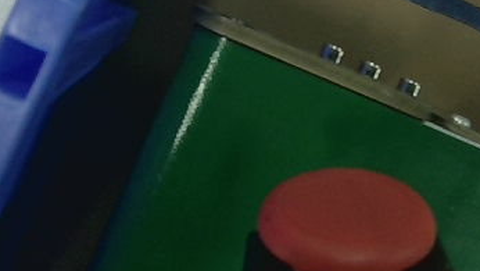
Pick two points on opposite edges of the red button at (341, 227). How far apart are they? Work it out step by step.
Actual size ~ 4.0 cm
Edge pixels: (258, 227), (434, 227)
Apparent size = 434 - 258 = 176 px
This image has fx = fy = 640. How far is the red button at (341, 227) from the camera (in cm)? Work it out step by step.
Distance from the camera = focal length * actual size / apparent size = 640 * 4.0 / 176 = 14.5 cm
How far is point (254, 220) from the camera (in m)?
0.201
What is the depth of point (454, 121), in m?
0.211
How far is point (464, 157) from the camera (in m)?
0.209
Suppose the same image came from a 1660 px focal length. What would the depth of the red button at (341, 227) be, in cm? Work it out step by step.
Distance from the camera = focal length * actual size / apparent size = 1660 * 4.0 / 176 = 37.7 cm
